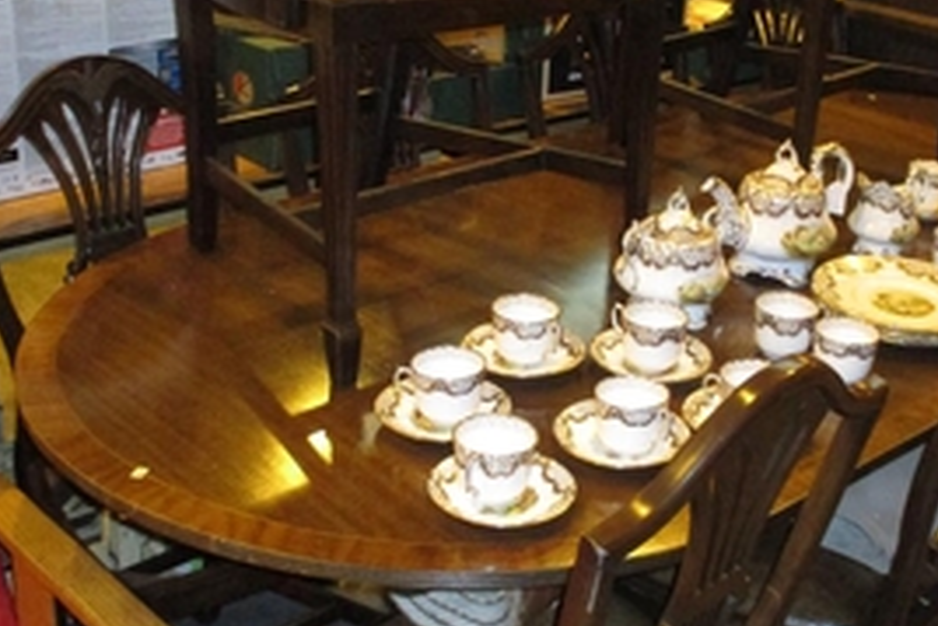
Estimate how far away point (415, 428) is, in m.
1.579
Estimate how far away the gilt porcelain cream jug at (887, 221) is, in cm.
213.7
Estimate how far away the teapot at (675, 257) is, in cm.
181.7
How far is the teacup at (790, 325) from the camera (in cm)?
174.6
